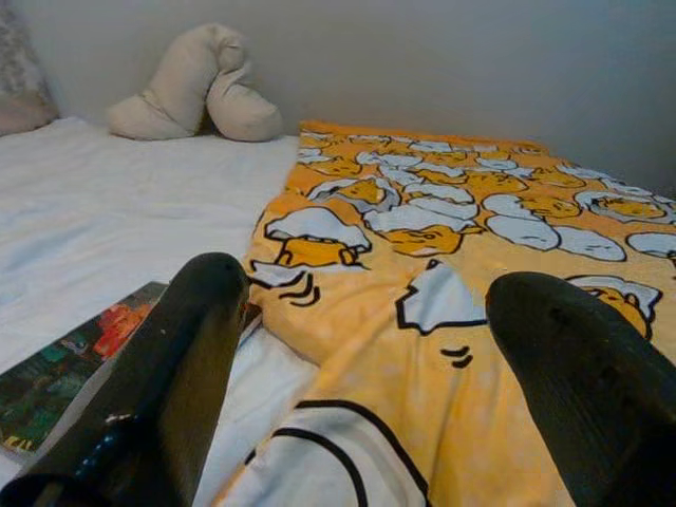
Q1. Does point (34, 74) lie beyond 70 inches of the camera?
A1. no

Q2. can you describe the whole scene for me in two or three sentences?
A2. a yellow-orange cloth printed with cartoon egg characters is spread over a white sheet, with a beige, bent cushion near the wall at the back. a dark book with a patch of red on its cover lies on the left, partly behind a gripper finger. two dark gripper fingers reach in from the bottom of the view.

Q3. The book at (75, 359) is how far from the camera? (Unit: inches) Round it.
A3. 14 inches

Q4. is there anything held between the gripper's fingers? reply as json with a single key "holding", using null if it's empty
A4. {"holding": null}

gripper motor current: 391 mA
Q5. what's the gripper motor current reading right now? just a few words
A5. 391 mA

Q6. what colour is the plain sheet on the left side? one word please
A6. white

